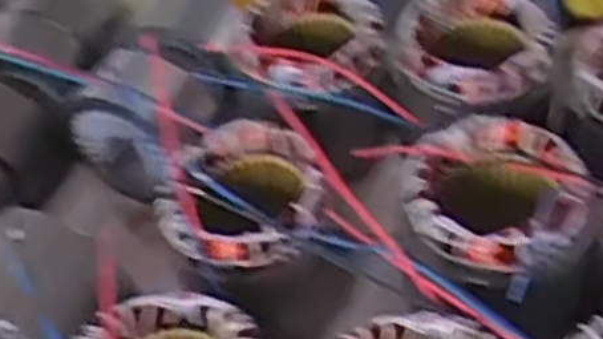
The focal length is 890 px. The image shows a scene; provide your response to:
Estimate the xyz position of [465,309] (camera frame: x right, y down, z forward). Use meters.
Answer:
(0.115, 0.098, 0.627)

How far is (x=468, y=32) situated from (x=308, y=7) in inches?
6.45

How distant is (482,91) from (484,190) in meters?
0.090

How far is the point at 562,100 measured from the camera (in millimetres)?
821

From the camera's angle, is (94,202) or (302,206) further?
(94,202)

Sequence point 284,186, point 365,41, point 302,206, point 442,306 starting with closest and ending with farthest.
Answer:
1. point 442,306
2. point 302,206
3. point 284,186
4. point 365,41

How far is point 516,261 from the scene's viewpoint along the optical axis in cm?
68.1

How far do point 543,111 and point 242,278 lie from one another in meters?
0.337

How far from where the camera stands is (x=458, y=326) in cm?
61.3

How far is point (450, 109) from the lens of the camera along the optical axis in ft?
2.731

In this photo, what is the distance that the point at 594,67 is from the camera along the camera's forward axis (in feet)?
2.582

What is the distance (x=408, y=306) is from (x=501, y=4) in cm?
36.0

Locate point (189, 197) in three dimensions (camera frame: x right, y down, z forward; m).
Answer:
(-0.089, 0.022, 0.705)

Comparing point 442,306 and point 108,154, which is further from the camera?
point 108,154

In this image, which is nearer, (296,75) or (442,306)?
(442,306)

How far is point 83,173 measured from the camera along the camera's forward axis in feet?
3.187

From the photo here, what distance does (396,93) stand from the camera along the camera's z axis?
86.6cm

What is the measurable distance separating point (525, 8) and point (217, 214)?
1.243 feet

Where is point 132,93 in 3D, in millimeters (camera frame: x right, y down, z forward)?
(-149, -66, 781)

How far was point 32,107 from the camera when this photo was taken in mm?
896

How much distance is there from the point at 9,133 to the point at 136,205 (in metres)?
0.148

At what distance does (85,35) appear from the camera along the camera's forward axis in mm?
1017

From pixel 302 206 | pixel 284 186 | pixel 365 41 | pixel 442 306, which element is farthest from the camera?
pixel 365 41
